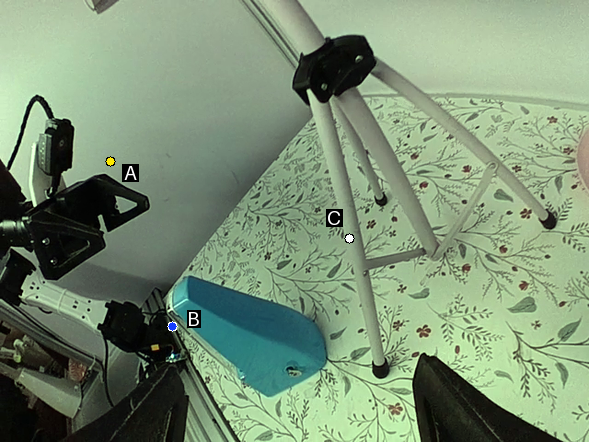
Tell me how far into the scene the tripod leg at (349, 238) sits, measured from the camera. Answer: Close to 24.5 centimetres.
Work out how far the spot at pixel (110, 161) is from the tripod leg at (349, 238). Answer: Roughly 63.4 centimetres.
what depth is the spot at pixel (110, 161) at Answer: The spot at pixel (110, 161) sits about 63.8 centimetres away.
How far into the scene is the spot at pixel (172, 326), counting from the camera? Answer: 62.5 centimetres.
